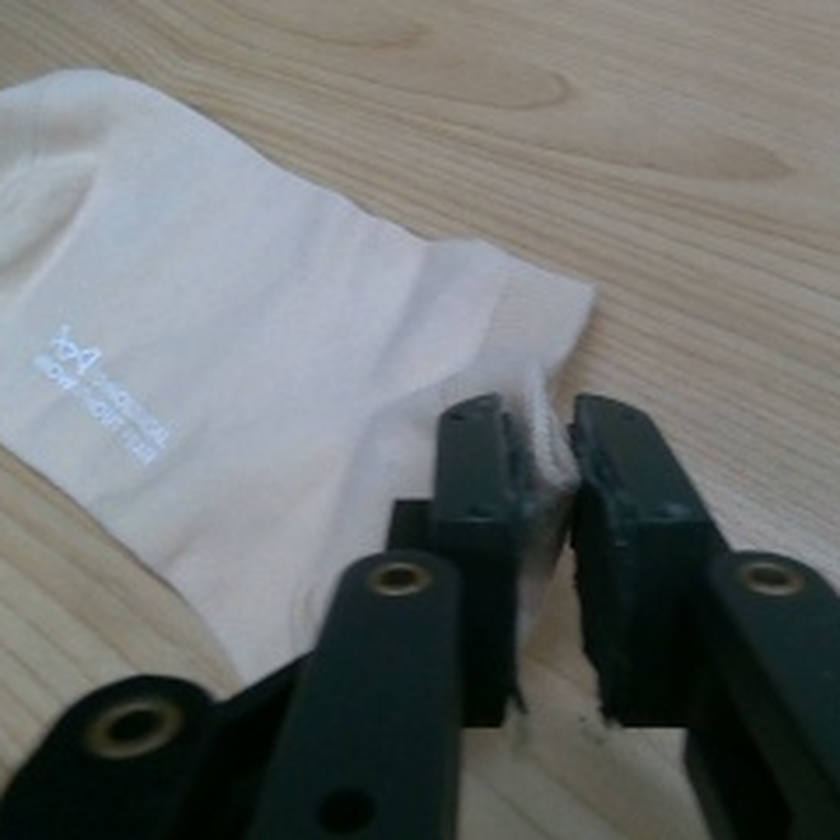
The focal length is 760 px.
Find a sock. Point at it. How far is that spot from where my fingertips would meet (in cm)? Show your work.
Where the fingertips would meet: at (538, 463), depth ≈ 11.2 cm
Sock: at (197, 334), depth ≈ 15.8 cm
Forward = object depth - fingertip depth = 15.8 - 11.2 = 4.6 cm
Right of the fingertips ≈ -6.7 cm
Down from the fingertips ≈ -2.4 cm
Straight-line distance = sqrt(forward^2 + right^2 + down^2) = sqrt(4.6^2 + (-6.7)^2 + (-2.4)^2) = 8.5 cm
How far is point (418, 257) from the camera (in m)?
0.158
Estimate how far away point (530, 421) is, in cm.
10.0
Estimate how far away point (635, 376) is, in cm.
14.1
